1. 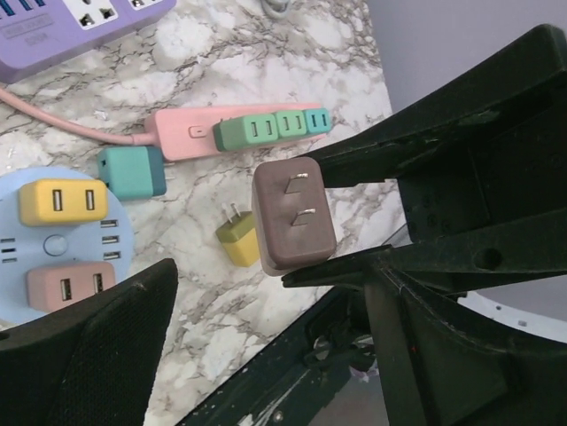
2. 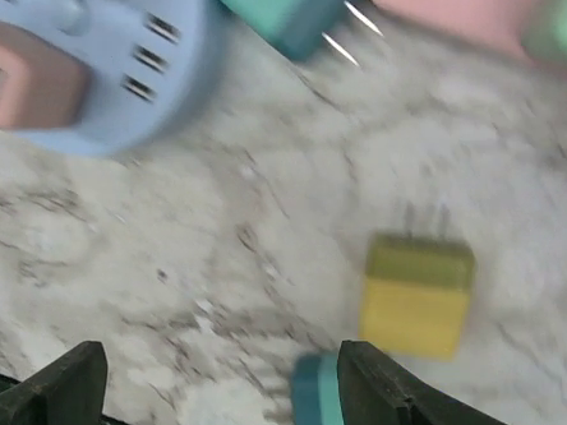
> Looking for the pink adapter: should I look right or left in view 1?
Left.
